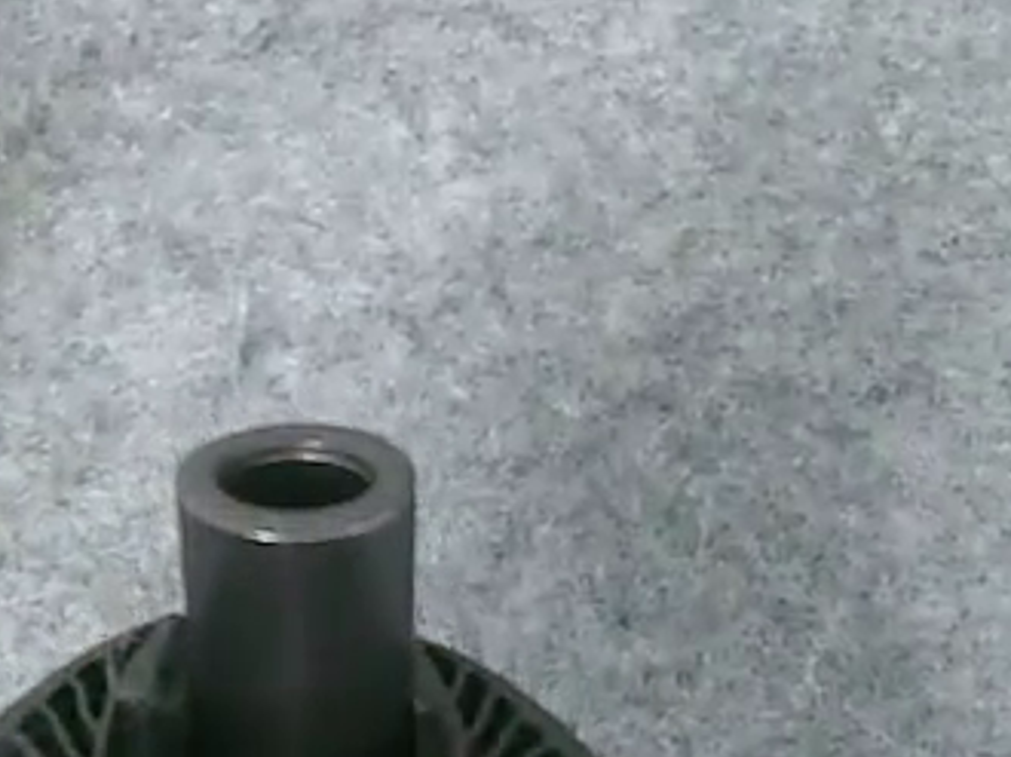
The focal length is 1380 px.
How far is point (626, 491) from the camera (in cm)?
23.2
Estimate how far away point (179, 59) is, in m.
0.281
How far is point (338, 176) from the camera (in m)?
0.264
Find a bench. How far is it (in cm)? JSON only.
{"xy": [844, 167], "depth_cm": 24.6}
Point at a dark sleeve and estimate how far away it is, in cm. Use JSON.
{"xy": [295, 550], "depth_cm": 10.6}
